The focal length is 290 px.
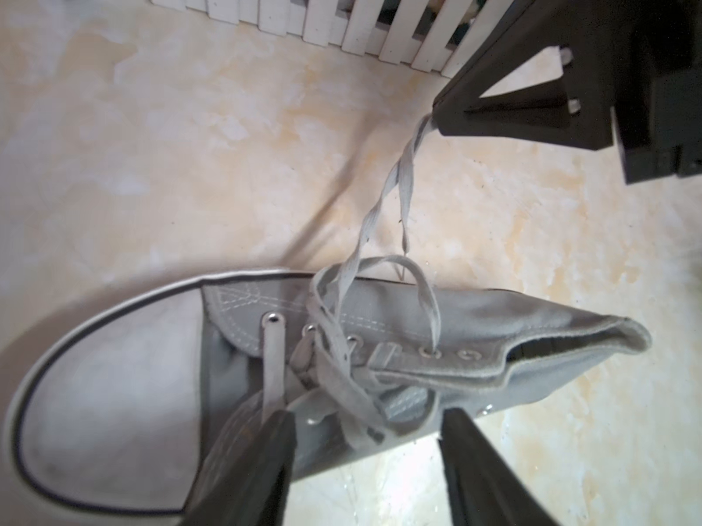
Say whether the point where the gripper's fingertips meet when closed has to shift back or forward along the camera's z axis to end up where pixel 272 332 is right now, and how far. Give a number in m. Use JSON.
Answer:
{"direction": "forward", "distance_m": 0.023}

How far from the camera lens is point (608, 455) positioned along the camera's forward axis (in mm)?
199

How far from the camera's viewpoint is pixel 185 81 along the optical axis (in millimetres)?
183

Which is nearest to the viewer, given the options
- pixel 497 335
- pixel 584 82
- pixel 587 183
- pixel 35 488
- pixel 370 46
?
pixel 35 488

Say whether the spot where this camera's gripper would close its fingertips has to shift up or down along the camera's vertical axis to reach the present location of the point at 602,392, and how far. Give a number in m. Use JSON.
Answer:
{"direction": "down", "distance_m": 0.042}

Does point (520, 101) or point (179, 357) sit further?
point (520, 101)

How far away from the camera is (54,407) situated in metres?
0.09

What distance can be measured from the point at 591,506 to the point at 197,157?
1.036ft

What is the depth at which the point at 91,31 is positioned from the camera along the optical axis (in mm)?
174

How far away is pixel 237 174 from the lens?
0.18 metres

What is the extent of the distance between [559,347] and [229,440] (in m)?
0.15

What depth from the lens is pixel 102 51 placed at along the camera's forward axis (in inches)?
6.81

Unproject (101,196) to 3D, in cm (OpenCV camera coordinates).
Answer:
(-12.2, -3.1, 15.1)

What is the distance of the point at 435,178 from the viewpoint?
22.4 centimetres

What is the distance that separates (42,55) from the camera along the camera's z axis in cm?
16.2

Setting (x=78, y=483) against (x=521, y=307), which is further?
(x=521, y=307)

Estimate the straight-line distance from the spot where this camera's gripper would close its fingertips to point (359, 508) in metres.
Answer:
0.08

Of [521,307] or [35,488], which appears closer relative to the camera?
[35,488]

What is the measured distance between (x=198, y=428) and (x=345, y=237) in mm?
116

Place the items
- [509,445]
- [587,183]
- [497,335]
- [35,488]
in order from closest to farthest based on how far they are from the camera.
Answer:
[35,488] < [497,335] < [509,445] < [587,183]

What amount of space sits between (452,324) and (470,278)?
0.08 metres

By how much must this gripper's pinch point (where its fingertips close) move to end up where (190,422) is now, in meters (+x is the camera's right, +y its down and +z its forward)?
(-0.060, 0.002, 0.010)

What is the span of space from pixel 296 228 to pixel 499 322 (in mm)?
120

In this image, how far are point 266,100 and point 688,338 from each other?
419mm

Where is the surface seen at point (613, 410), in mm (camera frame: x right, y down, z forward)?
(196, 104, 213)

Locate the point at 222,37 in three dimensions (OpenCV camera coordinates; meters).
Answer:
(-0.086, -0.142, 0.201)

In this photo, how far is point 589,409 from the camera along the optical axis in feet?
0.68
